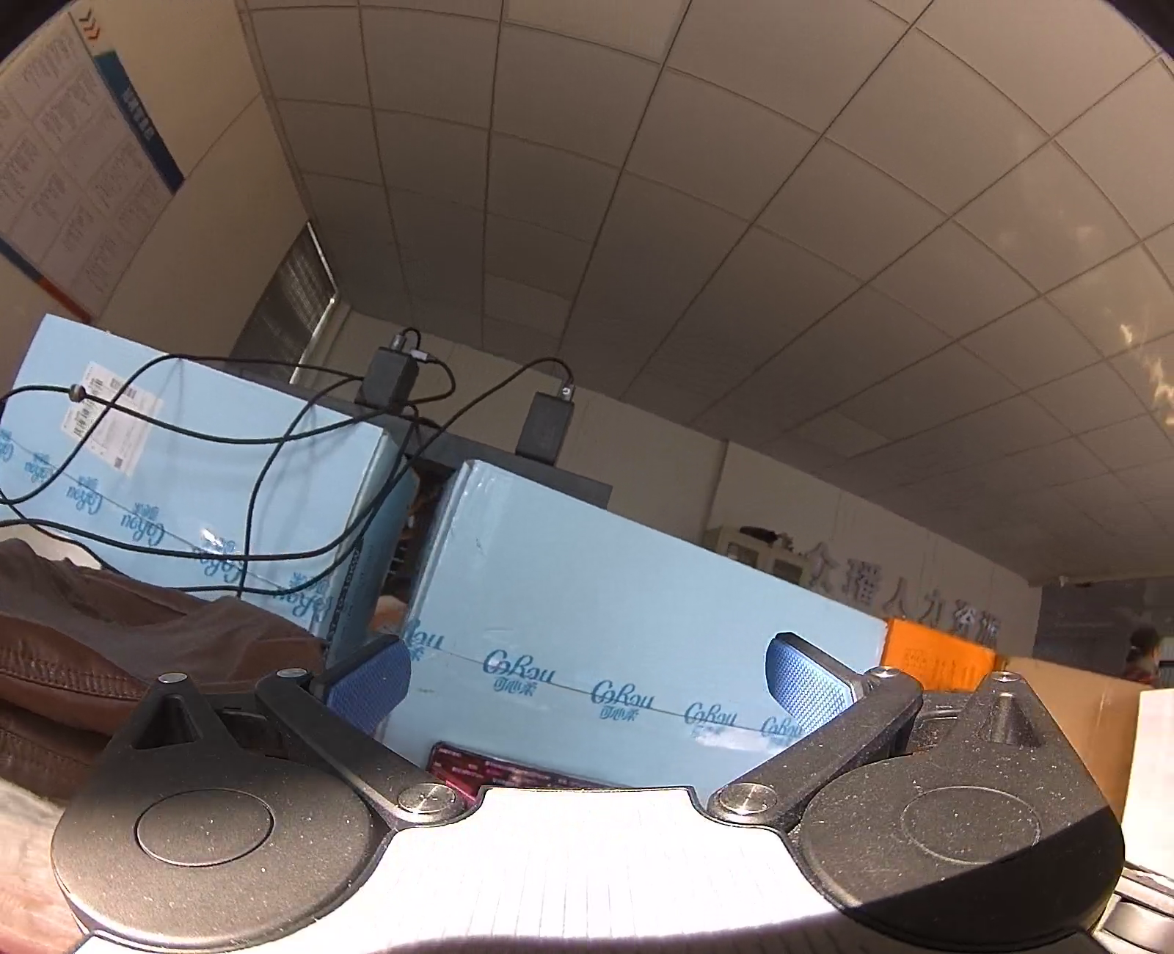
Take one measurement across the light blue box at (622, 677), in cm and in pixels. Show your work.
Physical size ≈ 20.5 cm
Edges: (583, 778), (677, 539)
Size in pixels = √((677 − 583)² + (778 − 539)²) = 257 px
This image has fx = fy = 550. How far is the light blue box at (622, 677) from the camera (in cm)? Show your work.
Distance from the camera = focal length × physical size / size in pixels = 550 × 20.5 / 257 = 43.9 cm
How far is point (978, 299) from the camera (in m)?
1.851
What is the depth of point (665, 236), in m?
2.333
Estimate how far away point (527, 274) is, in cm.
297.5
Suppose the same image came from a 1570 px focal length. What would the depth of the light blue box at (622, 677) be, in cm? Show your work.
Distance from the camera = focal length × physical size / size in pixels = 1570 × 20.5 / 257 = 125.2 cm
